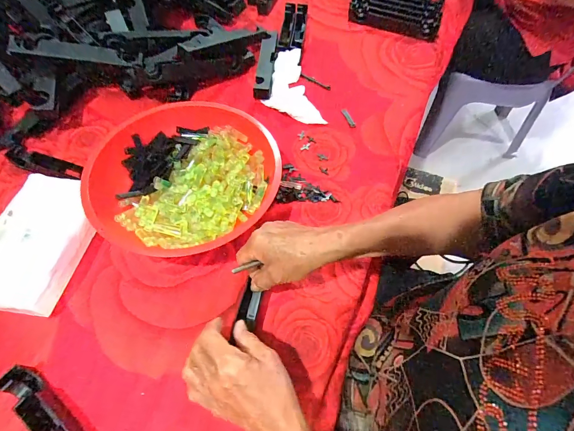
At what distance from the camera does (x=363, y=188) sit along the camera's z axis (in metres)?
0.505

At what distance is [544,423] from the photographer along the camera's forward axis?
166mm

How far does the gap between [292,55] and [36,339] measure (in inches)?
23.78

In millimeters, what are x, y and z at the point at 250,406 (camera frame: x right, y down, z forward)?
(-31, 164, 278)

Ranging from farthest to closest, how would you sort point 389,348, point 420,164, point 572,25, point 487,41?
1. point 420,164
2. point 487,41
3. point 572,25
4. point 389,348

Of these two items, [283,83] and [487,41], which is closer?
[283,83]

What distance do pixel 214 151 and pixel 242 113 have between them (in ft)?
0.237

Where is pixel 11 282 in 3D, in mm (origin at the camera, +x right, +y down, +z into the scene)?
(-312, 76, 368)

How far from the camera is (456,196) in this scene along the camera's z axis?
366mm

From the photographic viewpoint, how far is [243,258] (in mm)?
368

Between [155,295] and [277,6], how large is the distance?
72.5 cm

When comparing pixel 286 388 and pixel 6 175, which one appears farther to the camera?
pixel 6 175

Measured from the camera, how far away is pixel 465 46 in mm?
855

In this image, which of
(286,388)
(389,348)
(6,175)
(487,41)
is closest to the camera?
(286,388)

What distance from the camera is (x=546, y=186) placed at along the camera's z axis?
0.294 meters

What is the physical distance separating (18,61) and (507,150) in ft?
4.669

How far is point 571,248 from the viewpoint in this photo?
0.724ft

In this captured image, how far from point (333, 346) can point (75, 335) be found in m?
0.307

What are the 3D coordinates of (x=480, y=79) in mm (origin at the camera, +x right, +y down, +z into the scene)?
(561, -393, 921)

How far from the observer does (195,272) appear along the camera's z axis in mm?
420

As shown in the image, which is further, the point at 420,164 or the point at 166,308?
the point at 420,164

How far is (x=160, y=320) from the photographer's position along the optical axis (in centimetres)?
39.1

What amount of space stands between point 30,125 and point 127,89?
0.169m
